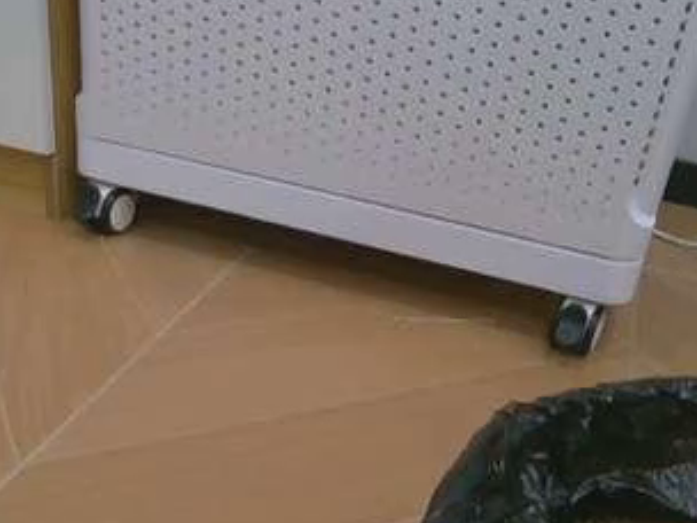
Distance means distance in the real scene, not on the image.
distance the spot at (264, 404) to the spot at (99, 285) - 24 cm
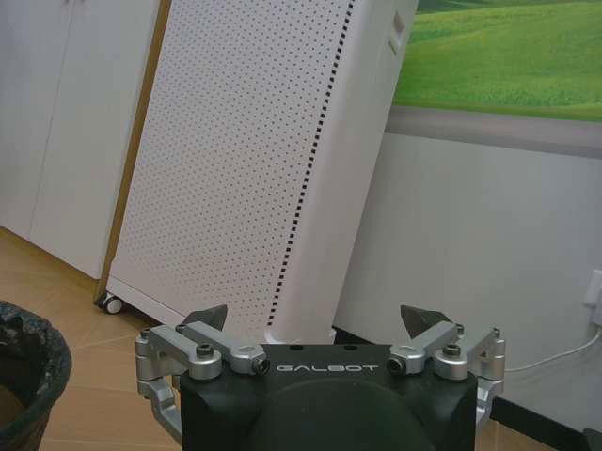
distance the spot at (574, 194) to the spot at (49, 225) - 146 cm
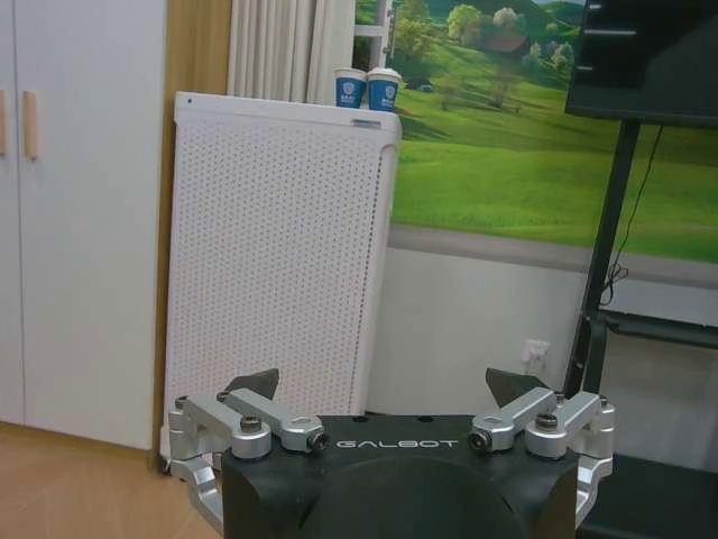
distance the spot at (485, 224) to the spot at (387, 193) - 55 cm
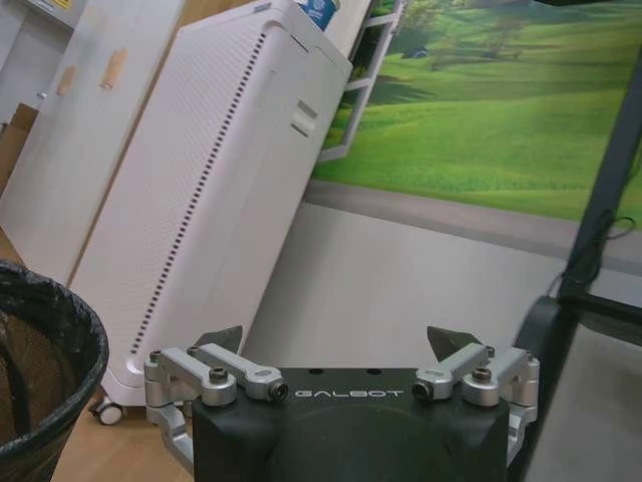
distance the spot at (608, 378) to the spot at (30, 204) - 219 cm
